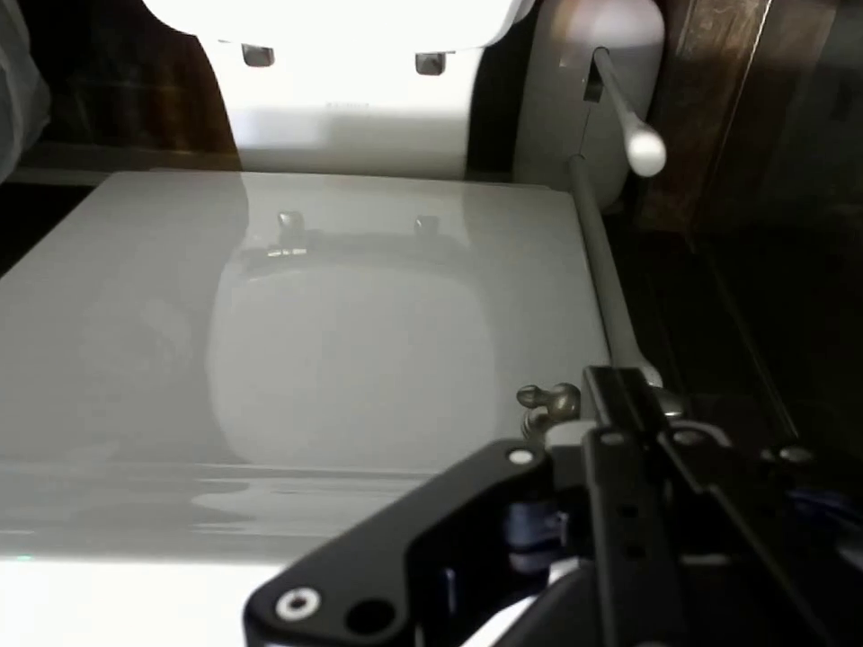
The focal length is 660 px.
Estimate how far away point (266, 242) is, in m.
0.48
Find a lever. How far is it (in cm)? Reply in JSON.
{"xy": [640, 136], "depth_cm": 53.7}
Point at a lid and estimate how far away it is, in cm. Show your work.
Pixel: (348, 25)
Edge pixels: (175, 29), (508, 29)
Size in pixels = 508 - 175 = 333 px
Real size ~ 24.7 cm
Depth = focal length * real size / size in pixels = 660 * 24.7 / 333 = 49.0 cm
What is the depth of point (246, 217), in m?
0.51
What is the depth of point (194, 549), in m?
0.26
